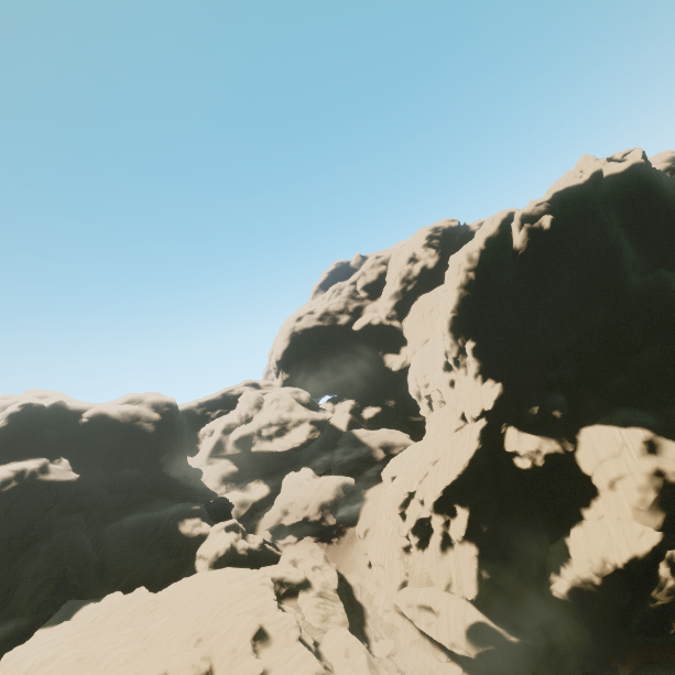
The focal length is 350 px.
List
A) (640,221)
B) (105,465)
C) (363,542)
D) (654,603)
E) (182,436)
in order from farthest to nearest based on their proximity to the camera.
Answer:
(182,436) > (105,465) > (363,542) > (640,221) > (654,603)

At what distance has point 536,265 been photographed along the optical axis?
1471 inches

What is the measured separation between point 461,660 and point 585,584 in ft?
47.3

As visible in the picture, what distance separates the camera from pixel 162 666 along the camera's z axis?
2771 cm

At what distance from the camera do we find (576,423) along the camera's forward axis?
3654 centimetres

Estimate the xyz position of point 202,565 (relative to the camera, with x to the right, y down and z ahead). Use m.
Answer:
(-18.71, 31.52, 48.69)

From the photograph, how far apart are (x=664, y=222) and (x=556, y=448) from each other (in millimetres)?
31167

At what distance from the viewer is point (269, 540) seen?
6640 cm

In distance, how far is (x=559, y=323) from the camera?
4069cm

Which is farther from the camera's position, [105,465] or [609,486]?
[105,465]

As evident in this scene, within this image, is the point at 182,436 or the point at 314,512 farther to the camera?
the point at 182,436

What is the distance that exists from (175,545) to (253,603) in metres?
23.4

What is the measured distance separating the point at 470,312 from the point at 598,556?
83.0ft

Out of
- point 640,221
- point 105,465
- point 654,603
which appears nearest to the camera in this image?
point 654,603

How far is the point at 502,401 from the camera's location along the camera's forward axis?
1575 inches

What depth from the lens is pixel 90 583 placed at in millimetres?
44957

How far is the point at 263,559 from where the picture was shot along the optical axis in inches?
2075

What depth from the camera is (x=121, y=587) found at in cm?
4593

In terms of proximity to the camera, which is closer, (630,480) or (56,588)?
(630,480)

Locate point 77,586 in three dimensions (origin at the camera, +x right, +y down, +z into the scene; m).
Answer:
(-32.40, 31.05, 43.92)

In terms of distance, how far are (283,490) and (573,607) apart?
180ft

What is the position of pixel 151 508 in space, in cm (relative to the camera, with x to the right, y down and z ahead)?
(-3122, 2867, 5911)

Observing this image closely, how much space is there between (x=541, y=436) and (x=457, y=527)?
1277cm
